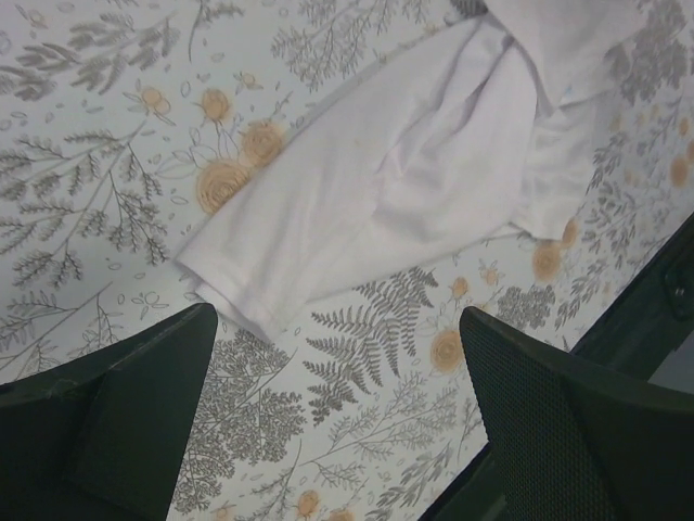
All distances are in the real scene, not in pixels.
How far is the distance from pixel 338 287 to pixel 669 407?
0.27m

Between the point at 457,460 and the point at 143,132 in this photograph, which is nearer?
the point at 143,132

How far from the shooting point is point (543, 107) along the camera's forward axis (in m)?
0.41

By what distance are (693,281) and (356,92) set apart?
0.52 m

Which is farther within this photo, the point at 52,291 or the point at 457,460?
the point at 457,460

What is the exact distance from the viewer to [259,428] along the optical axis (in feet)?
1.02

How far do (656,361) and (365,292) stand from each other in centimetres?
44.9

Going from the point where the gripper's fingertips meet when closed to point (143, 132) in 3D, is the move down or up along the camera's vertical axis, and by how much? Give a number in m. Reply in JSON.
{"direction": "up", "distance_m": 0.099}

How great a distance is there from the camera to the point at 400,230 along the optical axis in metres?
0.35

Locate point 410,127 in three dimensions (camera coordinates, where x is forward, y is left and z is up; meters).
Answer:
(0.346, -0.059, 0.111)

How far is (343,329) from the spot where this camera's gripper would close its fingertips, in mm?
188

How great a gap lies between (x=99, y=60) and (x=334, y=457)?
0.32 m

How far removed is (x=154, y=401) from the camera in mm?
102

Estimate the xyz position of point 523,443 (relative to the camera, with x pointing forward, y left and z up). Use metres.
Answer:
(0.097, -0.043, -0.041)

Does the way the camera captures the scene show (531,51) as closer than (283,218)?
No

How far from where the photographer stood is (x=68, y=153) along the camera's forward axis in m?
0.24

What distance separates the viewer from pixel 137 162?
0.857 feet

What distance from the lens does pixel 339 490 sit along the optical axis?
34.6 cm

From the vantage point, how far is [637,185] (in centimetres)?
49.1

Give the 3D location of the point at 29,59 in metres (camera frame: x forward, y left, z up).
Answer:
(0.233, 0.171, 0.114)

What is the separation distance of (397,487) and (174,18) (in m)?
0.40

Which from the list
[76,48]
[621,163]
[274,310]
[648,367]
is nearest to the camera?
[76,48]

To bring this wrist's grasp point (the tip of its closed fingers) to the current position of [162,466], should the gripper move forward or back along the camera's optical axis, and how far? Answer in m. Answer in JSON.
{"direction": "back", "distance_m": 0.042}

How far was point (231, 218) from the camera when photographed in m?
0.29

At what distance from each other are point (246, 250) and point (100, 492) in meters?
0.22

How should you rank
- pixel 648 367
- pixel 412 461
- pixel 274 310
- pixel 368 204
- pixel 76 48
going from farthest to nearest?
1. pixel 648 367
2. pixel 412 461
3. pixel 368 204
4. pixel 274 310
5. pixel 76 48

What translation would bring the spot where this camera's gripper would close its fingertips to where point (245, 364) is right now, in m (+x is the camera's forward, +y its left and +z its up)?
(0.153, 0.065, -0.053)
